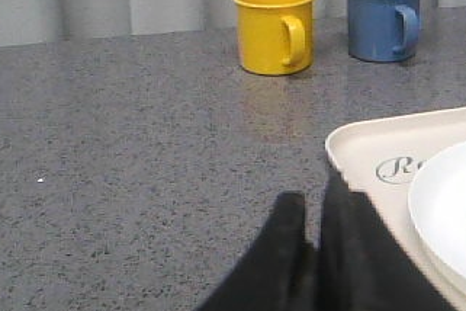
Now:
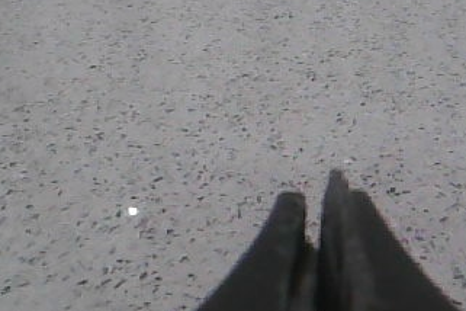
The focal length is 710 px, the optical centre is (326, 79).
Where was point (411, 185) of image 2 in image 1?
out of view
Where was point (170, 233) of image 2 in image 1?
out of view
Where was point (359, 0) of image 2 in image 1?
[167, 228]
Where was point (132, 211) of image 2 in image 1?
out of view
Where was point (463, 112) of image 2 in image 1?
out of view
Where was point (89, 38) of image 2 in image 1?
out of view
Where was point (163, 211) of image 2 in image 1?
out of view
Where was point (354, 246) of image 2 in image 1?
on the gripper
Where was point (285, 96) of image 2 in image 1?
out of view
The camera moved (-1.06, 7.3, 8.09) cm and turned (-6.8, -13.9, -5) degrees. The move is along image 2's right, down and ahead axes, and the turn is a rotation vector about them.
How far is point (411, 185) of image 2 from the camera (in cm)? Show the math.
Match in image 1: out of view, so can't triangulate
Depth ~ 22.7 cm
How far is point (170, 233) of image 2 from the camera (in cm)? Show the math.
Match in image 1: out of view, so can't triangulate
Depth ~ 21.3 cm
